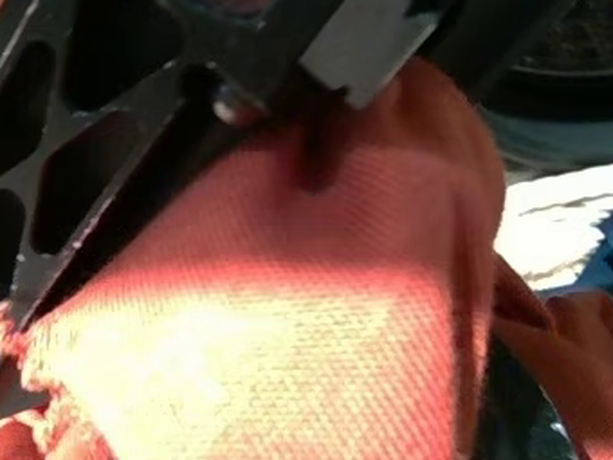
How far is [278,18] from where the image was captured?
62 mm

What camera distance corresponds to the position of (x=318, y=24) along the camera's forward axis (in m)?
0.062

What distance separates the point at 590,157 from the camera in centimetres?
44.6

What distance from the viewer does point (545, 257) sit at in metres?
0.443

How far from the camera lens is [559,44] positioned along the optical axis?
0.465 m
